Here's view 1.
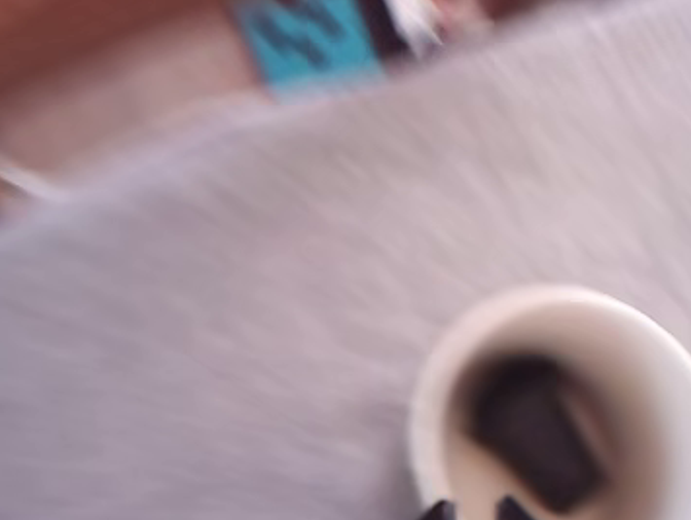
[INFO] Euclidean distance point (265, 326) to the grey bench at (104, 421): 5.9 cm.
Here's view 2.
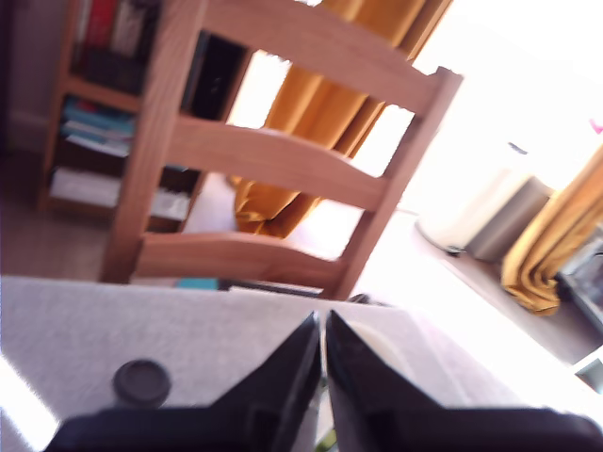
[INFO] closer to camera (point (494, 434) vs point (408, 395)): Point (494, 434).
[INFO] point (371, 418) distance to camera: 7.1 cm.
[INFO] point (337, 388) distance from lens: 10.0 cm.
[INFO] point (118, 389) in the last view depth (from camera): 28.8 cm.
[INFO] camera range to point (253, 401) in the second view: 8.0 cm.
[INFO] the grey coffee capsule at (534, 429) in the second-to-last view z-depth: 29.4 cm.
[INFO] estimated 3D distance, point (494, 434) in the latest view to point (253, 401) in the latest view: 4.4 cm.
